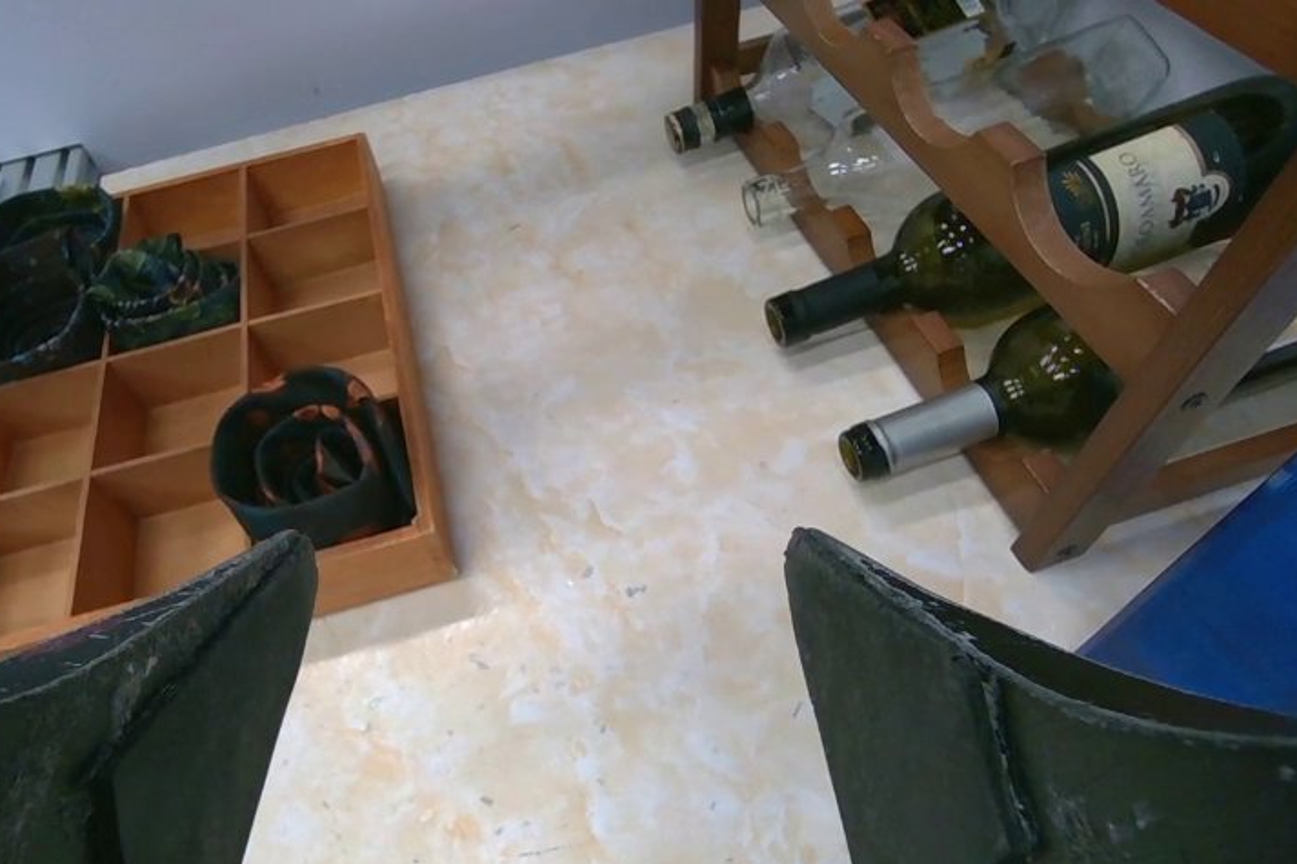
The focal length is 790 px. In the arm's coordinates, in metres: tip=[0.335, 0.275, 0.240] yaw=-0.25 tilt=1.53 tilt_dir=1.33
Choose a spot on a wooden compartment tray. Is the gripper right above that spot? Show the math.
Wooden compartment tray: pixel (48, 517)
Spot straight below the gripper: (600, 822)
Offset right in the picture ≈ -0.294 m
Offset up in the picture ≈ 0.151 m
Picture right, in the arm's axes = (cos(yaw), sin(yaw)) = (cos(-0.25), sin(-0.25)) = (0.969, -0.247)
Picture up, in the arm's axes = (-sin(yaw), cos(yaw)) = (0.247, 0.969)
Move = offset right × picture right + offset up × picture up = -0.294 × (0.969, -0.247) + 0.151 × (0.247, 0.969) = (-0.248, 0.219) m
New position = tip + move = (0.335, 0.275) + (-0.248, 0.219) = (0.087, 0.494) m
Distance to move = √((-0.248)² + 0.219²) = 0.331 m
Lined up (within 0.02 m)? 0.331 ≥ 0.02, so no
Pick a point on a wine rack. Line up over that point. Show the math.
Wine rack: pixel (1179, 331)
Spot straight below the gripper: (600, 822)
Offset right in the picture ≈ 0.196 m
Offset up in the picture ≈ 0.107 m
Picture right, in the arm's axes = (cos(yaw), sin(yaw)) = (cos(-0.25), sin(-0.25)) = (0.969, -0.247)
Picture up, in the arm's axes = (-sin(yaw), cos(yaw)) = (0.247, 0.969)
Move = offset right × picture right + offset up × picture up = 0.196 × (0.969, -0.247) + 0.107 × (0.247, 0.969) = (0.216, 0.055) m
New position = tip + move = (0.335, 0.275) + (0.216, 0.055) = (0.551, 0.330) m
Distance to move = √(0.216² + 0.055²) = 0.223 m
Lined up already (within 0.02 m)? 0.223 ≥ 0.02, so no
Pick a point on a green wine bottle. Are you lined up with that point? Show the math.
Green wine bottle: pixel (1157, 182)
Spot straight below the gripper: (600, 822)
Offset right in the picture ≈ 0.294 m
Offset up in the picture ≈ 0.273 m
Picture right, in the arm's axes = (cos(yaw), sin(yaw)) = (cos(-0.25), sin(-0.25)) = (0.969, -0.247)
Picture up, in the arm's axes = (-sin(yaw), cos(yaw)) = (0.247, 0.969)
Move = offset right × picture right + offset up × picture up = 0.294 × (0.969, -0.247) + 0.273 × (0.247, 0.969) = (0.352, 0.192) m
New position = tip + move = (0.335, 0.275) + (0.352, 0.192) = (0.687, 0.467) m
Distance to move = √(0.352² + 0.192²) = 0.401 m
Lined up (within 0.02 m)? 0.401 ≥ 0.02, so no
